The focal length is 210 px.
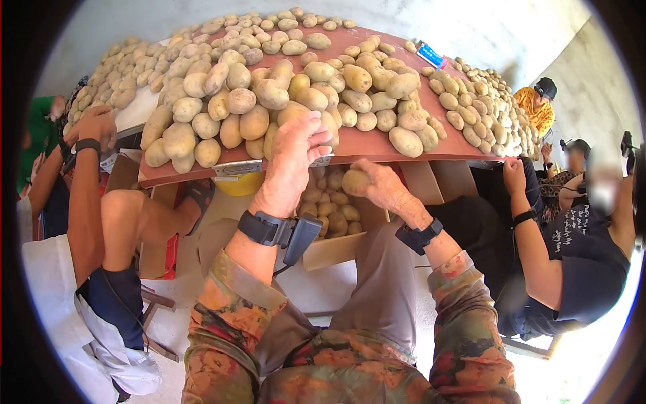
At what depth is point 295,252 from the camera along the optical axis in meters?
0.257

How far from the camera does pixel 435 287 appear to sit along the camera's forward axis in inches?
12.25

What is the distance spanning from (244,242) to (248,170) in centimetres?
21.8

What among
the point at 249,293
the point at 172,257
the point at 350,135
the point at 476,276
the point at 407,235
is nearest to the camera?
the point at 249,293

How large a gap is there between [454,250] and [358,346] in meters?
0.241

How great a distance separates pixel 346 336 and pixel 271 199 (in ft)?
1.004

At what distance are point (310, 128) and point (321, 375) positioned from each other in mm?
337

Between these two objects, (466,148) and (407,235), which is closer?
(407,235)

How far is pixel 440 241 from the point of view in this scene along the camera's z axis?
11.93 inches

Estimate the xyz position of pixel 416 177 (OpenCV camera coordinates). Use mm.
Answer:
(335, -82, 797)

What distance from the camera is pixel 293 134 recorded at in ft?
0.797

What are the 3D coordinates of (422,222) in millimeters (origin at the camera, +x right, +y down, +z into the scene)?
(146, 41, 317)

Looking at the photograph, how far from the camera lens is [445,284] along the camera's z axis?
0.945 feet

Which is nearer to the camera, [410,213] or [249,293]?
[249,293]

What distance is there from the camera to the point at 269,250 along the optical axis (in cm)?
23.6

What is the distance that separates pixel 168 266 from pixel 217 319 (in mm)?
593

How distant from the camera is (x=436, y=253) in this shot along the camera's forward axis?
0.991ft

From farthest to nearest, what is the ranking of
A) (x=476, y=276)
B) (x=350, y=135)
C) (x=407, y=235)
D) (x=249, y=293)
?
(x=350, y=135), (x=407, y=235), (x=476, y=276), (x=249, y=293)

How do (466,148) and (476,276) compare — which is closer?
(476,276)

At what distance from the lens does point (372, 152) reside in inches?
18.67

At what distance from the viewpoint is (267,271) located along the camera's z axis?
23.8 centimetres

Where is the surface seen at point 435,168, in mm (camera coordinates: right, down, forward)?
(489, -139, 902)

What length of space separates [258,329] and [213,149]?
309 millimetres
